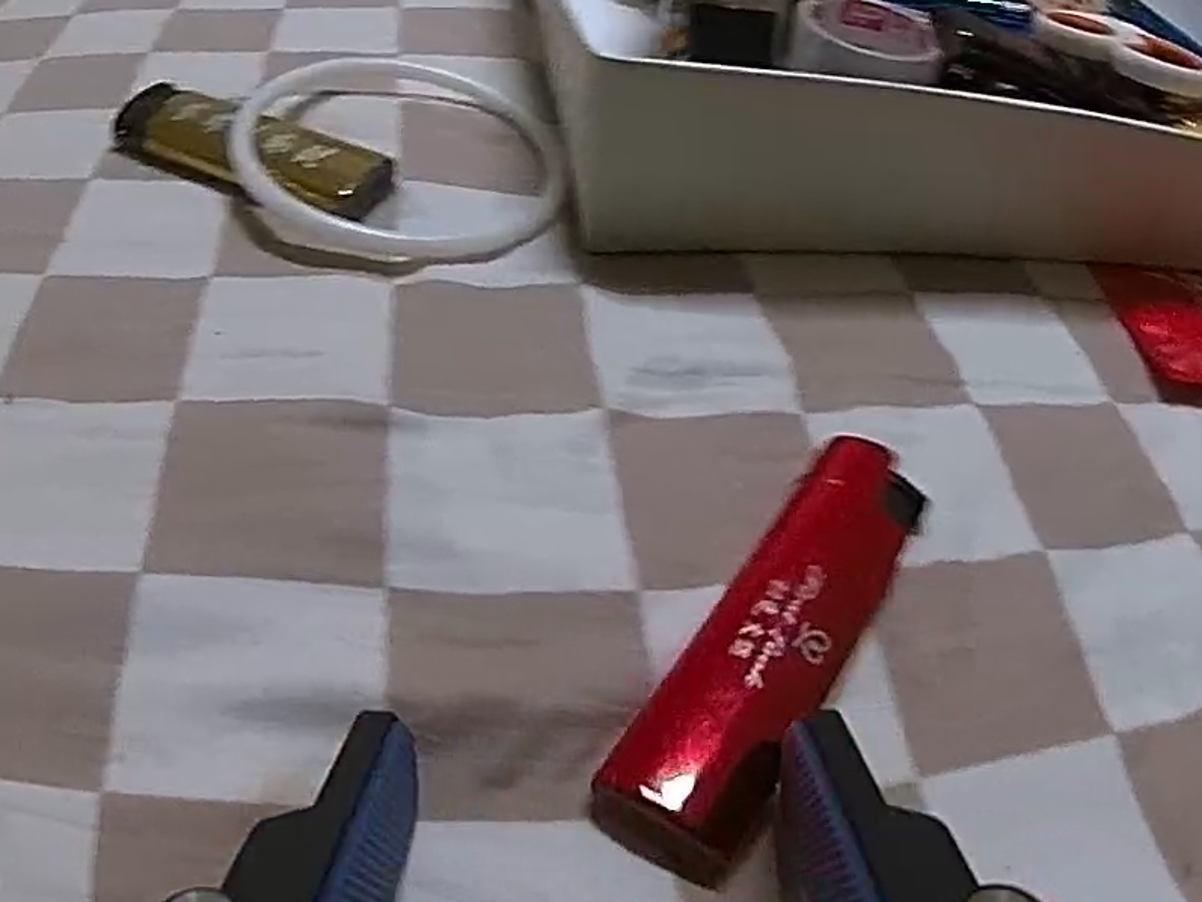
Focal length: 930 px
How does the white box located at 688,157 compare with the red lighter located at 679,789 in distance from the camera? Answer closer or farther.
farther
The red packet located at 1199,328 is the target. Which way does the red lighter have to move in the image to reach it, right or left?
right
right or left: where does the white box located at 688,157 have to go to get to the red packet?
right
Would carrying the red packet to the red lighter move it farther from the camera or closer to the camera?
closer
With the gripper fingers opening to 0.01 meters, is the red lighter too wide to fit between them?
yep
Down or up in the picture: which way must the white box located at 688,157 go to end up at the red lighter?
down
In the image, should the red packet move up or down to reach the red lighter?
down
